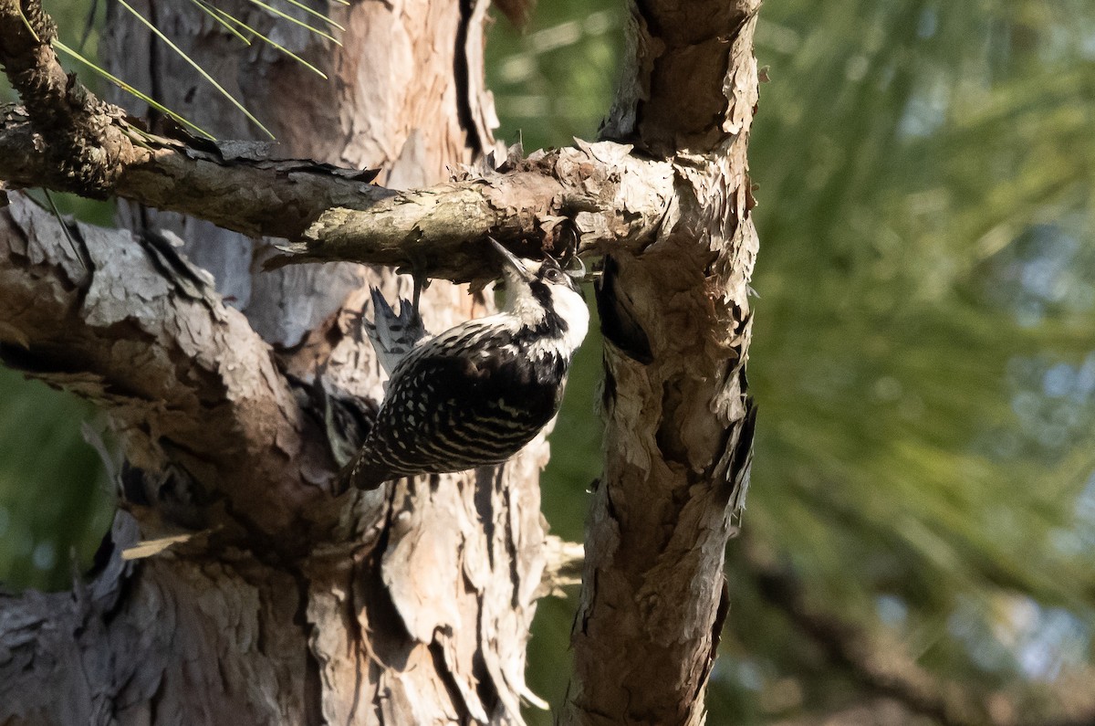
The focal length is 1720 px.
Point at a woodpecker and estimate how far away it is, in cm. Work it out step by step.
Location: (473, 377)
Endpoints: (350, 482), (578, 288)
Span in the image = √((578 − 350)² + (482 − 288)²) = 299 px
Actual span ≈ 12.5 cm
Depth = focal length × actual span / span in the image = 1720 × 12.5 / 299 = 71.9 cm
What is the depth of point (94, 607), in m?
0.688
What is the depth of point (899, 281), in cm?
87.4
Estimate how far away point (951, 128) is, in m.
0.856
